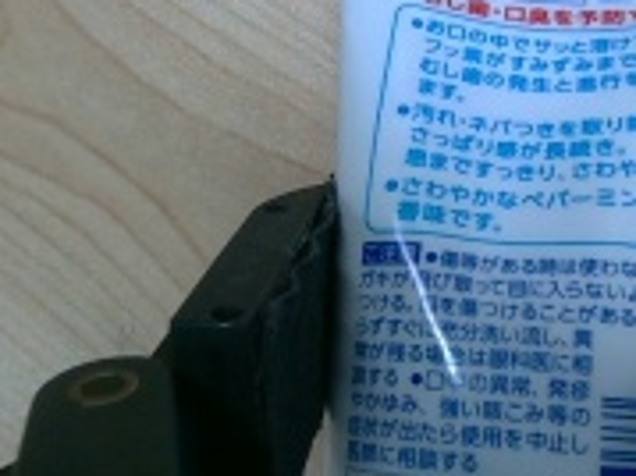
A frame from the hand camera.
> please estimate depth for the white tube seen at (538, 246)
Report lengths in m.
0.084 metres.
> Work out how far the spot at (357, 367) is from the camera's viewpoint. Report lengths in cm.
7.5 centimetres.
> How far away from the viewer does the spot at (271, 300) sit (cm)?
7.1 centimetres.
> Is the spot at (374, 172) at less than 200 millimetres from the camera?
Yep.
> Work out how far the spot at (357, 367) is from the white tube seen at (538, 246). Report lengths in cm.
2.5 centimetres.
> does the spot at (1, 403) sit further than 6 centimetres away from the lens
Yep.
